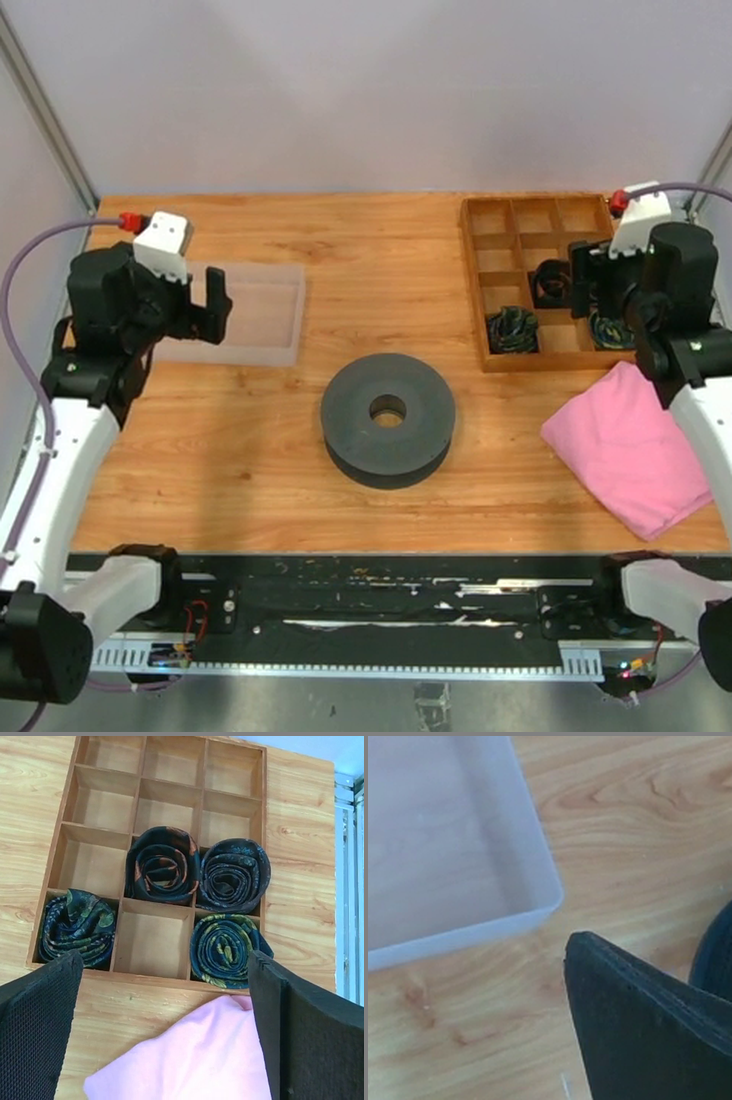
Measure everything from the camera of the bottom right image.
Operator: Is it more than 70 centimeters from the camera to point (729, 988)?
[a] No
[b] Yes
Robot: [a] No
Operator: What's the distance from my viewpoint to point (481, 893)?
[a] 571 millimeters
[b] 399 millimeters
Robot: [b] 399 millimeters
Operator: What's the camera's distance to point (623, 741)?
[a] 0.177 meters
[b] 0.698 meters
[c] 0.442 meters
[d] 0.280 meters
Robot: [c] 0.442 meters
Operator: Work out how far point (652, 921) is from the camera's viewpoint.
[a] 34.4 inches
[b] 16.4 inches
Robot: [b] 16.4 inches
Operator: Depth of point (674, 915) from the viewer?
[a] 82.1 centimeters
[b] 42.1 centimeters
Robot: [b] 42.1 centimeters
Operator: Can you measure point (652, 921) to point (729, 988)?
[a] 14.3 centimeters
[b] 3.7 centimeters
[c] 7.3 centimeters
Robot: [c] 7.3 centimeters
